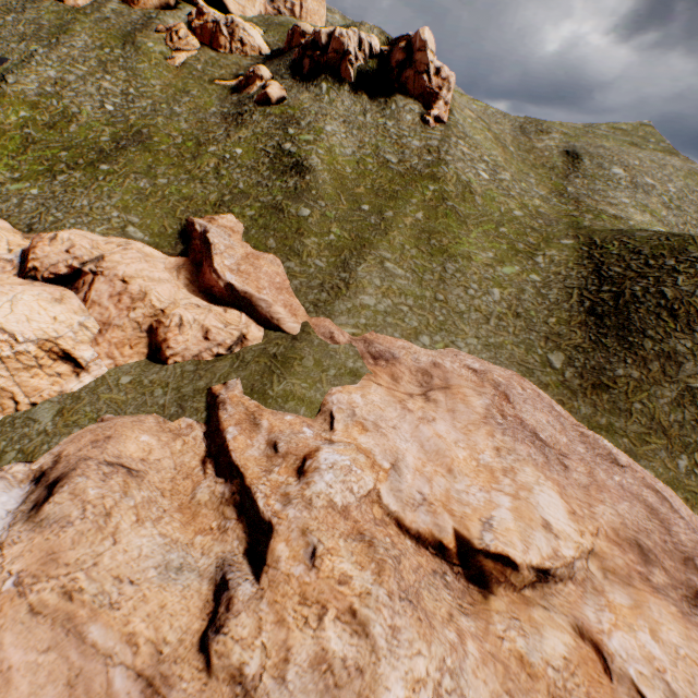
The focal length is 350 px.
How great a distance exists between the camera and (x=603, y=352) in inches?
1042

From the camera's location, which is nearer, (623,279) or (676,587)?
(676,587)

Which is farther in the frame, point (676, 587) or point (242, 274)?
point (242, 274)

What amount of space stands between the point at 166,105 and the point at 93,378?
143 feet

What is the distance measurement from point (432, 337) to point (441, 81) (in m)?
43.5

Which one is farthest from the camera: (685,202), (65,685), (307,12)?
(307,12)

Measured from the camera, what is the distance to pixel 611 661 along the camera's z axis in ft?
46.6

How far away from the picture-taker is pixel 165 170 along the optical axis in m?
39.4

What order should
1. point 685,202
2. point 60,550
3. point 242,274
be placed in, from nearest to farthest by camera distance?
point 60,550, point 242,274, point 685,202

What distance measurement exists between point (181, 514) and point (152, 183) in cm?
3598

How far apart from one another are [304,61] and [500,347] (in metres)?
49.8

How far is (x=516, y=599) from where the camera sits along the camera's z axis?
15.3 meters

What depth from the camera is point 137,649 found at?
11.4 m

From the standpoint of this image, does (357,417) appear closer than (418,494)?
No

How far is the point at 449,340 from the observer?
27.5 meters

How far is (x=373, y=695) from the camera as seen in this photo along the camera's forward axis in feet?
35.7

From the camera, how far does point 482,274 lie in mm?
32250

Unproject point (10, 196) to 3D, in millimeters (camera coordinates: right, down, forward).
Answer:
(-33749, -15162, 34781)

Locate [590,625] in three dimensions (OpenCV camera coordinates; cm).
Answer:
(1046, 1197, 1511)

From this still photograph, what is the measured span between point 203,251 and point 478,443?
26808mm

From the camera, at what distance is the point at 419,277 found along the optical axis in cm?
3138

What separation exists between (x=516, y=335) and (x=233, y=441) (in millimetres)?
22850

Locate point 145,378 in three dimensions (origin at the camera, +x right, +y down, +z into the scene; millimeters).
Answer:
(-14161, 2088, 24297)
